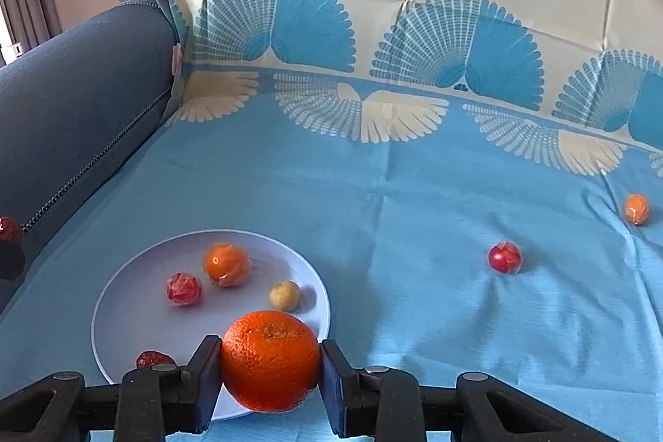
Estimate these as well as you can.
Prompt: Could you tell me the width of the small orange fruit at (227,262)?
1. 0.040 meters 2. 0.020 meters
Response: 1

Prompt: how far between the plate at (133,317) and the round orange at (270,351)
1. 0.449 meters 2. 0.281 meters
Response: 2

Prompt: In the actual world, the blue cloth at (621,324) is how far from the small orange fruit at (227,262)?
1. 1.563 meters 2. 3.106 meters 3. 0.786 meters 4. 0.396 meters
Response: 4

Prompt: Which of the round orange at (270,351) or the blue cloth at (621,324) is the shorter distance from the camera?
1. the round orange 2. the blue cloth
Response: 1

